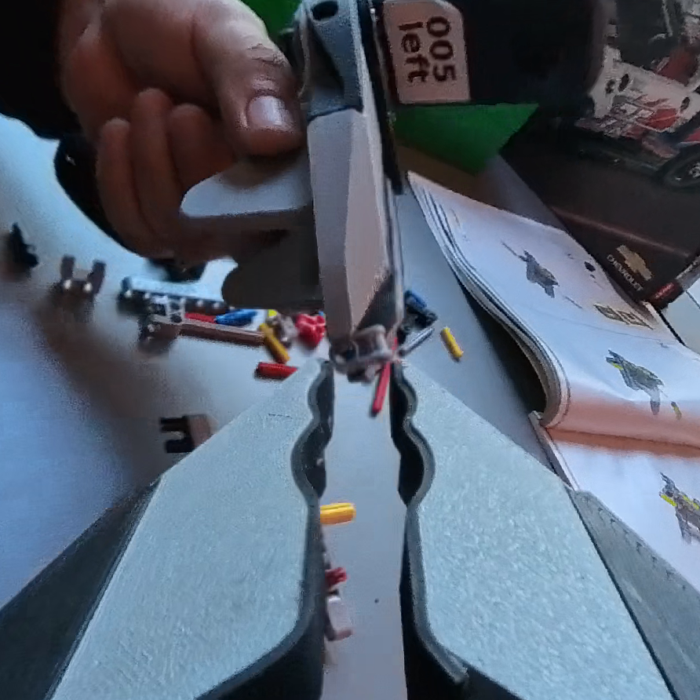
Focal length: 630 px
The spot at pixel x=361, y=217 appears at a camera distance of 16.5 centimeters.
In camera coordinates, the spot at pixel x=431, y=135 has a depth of 57.2 centimeters.
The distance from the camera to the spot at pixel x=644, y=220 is 57.5 centimeters.
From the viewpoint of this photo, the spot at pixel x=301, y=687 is 7.1 centimeters away.
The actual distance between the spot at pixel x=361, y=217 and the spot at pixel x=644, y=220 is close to 49.2 centimeters.
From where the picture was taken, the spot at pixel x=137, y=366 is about 26.2 centimeters away.
